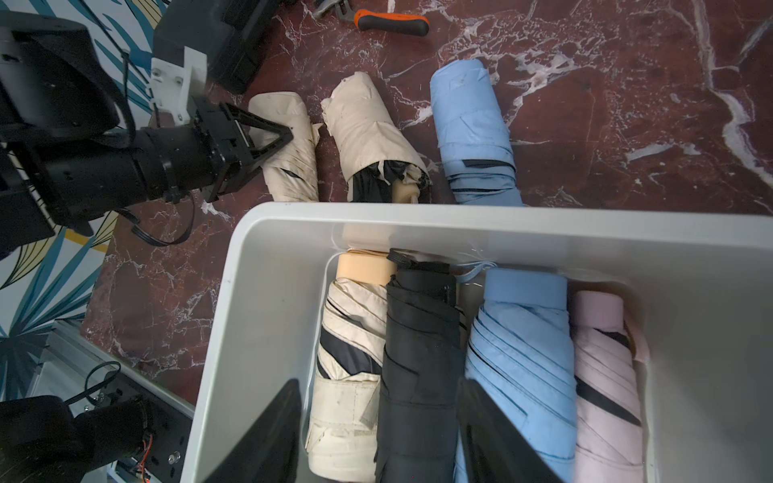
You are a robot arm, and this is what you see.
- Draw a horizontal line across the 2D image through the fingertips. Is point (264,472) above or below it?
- below
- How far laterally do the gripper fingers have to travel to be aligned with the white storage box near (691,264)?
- right 14.8 cm
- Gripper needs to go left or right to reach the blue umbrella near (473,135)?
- right
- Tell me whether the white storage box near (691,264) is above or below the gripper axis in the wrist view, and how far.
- up 2.0 cm
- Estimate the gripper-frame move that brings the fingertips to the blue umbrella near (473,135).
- right 8.6 cm / up 5.5 cm / forward 20.5 cm
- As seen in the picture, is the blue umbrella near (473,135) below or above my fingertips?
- above
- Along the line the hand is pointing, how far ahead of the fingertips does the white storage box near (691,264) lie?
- about 4.9 cm
